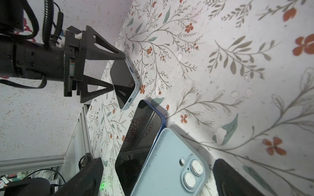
[request] Please estimate how far the black screen seen at [141, 134] lies from the spot at pixel [267, 184].
[reply] 6.2 inches
[request] For this image, is the spot at pixel [259, 38] less than 7.7 inches away from the camera? Yes or no?
[reply] Yes
[request] How far is the black screen seen at [141, 134] beyond the spot at pixel [176, 132] as seen from the camera?
[reply] 1.6 inches
